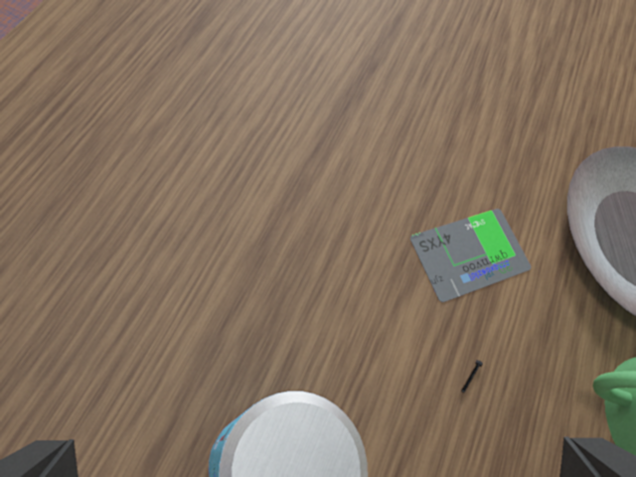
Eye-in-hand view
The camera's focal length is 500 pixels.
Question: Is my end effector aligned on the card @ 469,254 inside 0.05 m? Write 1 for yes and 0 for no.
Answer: 0

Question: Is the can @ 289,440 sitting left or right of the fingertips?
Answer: left

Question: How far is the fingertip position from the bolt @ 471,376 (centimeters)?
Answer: 25.5

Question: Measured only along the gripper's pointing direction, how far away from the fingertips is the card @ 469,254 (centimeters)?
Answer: 27.1

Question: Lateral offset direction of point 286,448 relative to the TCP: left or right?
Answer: left

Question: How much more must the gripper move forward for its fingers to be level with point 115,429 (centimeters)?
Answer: 15.7

